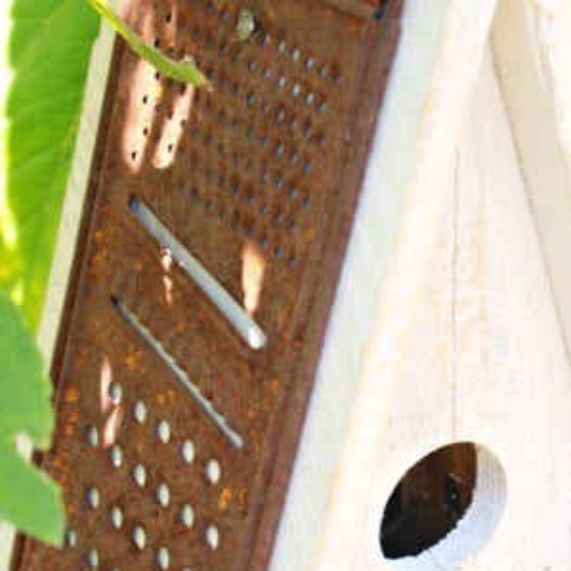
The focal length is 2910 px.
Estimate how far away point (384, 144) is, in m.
0.67
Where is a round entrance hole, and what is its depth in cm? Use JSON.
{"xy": [444, 510], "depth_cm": 83.6}
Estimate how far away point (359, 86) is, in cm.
67.4
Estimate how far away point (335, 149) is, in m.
0.68
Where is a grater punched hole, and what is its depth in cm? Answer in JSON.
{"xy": [178, 377], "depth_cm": 74.2}
